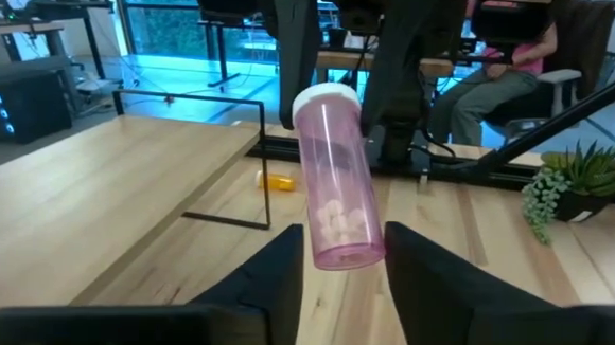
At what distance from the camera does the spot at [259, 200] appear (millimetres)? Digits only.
547
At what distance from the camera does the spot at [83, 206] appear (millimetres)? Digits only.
261
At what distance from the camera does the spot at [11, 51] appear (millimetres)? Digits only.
2965
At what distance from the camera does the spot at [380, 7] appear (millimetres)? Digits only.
178
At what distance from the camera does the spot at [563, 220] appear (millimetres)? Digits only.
500
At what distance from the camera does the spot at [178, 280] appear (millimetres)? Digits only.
391
